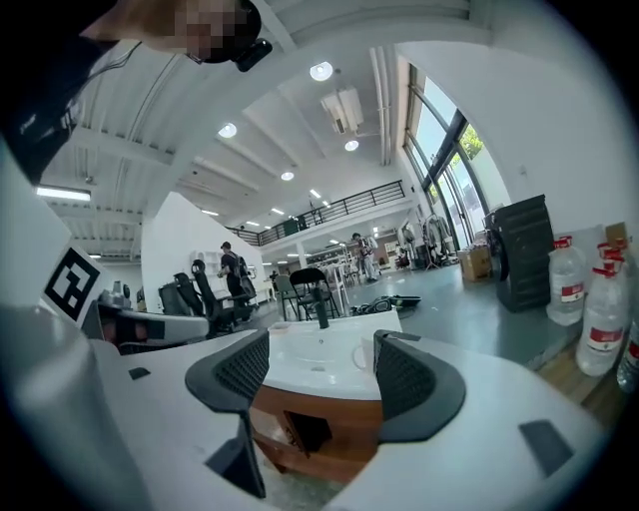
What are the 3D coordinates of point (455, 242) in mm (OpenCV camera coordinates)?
(3475, -366, 3124)

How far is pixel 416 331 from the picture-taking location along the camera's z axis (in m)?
1.043

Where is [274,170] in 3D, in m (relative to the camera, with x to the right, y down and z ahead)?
(-2.092, -3.833, 6.021)

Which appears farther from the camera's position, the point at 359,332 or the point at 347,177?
the point at 347,177

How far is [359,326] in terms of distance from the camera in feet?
1.701

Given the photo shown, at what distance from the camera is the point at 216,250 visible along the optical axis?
3617mm

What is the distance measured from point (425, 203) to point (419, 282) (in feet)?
10.197

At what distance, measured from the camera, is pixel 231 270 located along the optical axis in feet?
8.304

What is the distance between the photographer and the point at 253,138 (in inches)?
165.54

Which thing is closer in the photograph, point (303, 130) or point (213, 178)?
point (303, 130)

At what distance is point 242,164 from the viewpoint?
514.5 centimetres

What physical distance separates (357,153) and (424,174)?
119.25 inches

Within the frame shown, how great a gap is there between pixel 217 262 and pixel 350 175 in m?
5.964

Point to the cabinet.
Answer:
(328, 413)

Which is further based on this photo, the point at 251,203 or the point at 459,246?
the point at 251,203

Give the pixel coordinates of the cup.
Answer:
(360,352)

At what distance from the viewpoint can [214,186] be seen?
554.3 cm

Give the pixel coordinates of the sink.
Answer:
[306,371]

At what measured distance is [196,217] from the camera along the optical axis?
10.428 ft

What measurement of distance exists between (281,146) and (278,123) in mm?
914
